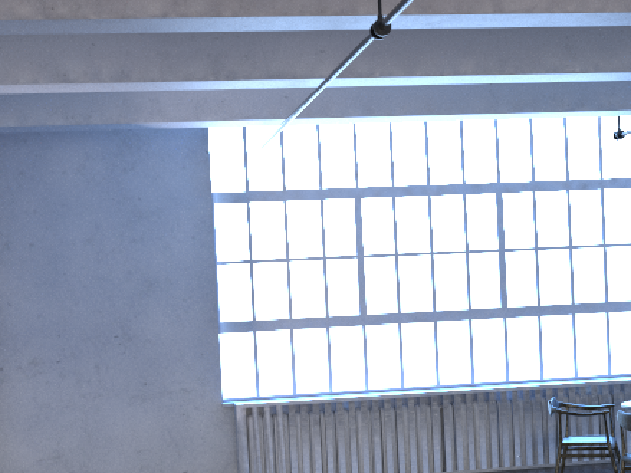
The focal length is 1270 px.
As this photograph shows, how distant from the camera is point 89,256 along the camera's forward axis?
12700 millimetres

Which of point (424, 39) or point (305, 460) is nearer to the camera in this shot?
point (424, 39)

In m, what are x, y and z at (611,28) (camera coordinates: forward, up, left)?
(9.93, 1.59, -2.27)

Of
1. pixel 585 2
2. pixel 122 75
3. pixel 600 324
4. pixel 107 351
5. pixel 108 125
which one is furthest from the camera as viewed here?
pixel 600 324

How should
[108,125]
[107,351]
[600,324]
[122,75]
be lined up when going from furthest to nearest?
1. [600,324]
2. [107,351]
3. [108,125]
4. [122,75]

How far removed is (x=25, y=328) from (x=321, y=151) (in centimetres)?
349

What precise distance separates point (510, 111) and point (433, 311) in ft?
8.25

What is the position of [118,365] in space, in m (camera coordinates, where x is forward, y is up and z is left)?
(12.67, -1.30, 1.97)

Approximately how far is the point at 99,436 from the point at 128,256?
5.96ft

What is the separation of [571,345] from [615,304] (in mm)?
668

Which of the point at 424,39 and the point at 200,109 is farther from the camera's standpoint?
the point at 200,109

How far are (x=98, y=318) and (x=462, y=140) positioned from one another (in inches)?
166

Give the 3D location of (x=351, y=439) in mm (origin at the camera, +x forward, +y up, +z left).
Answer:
(12769, -2053, -364)

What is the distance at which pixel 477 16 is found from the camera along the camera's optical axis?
7742mm

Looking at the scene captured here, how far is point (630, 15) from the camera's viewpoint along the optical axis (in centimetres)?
791

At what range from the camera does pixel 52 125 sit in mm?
11161

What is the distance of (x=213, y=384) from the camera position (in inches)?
504

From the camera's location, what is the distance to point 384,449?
12846 millimetres

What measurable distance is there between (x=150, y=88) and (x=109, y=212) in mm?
3382

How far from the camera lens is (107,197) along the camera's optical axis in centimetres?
1277

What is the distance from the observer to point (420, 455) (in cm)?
1290

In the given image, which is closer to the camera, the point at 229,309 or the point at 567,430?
the point at 567,430

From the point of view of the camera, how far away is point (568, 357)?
44.4 ft
